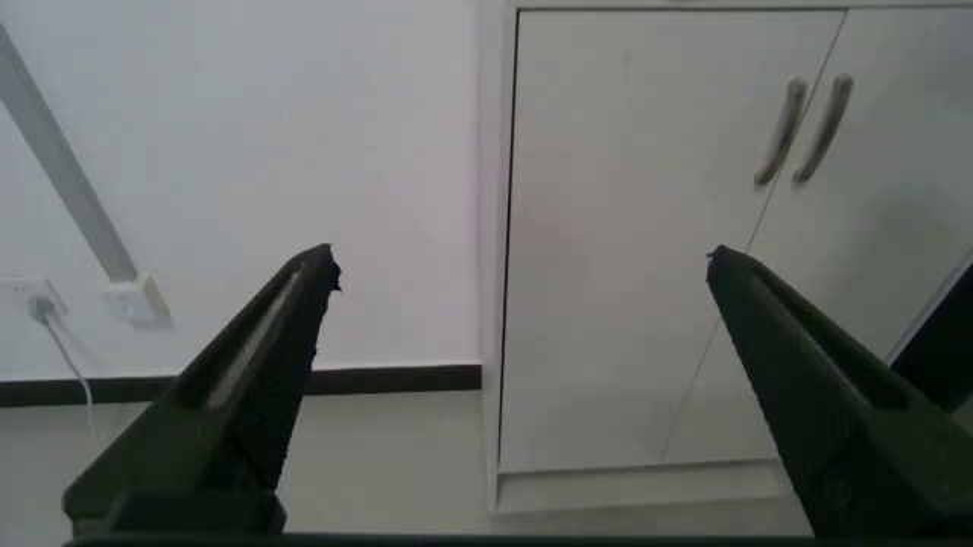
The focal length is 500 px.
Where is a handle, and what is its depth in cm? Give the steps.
Location: (843, 85)
Edge pixels: (803, 181), (848, 75)
Span in the image = √((848 − 803)² + (181 − 75)²) = 115 px
Real span ≈ 8.5 cm
Depth = focal length × real span / span in the image = 500 × 8.5 / 115 = 37.0 cm
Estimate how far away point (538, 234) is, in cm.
42.5
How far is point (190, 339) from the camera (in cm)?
79.6
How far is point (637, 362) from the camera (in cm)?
55.0
